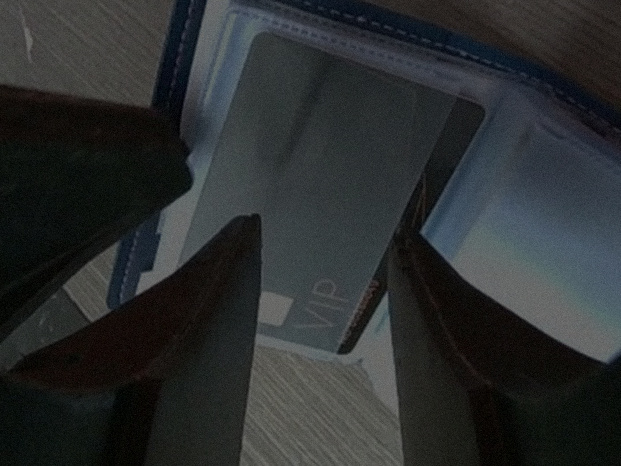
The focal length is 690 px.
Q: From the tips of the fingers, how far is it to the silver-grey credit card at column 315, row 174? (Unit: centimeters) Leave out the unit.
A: 1.5
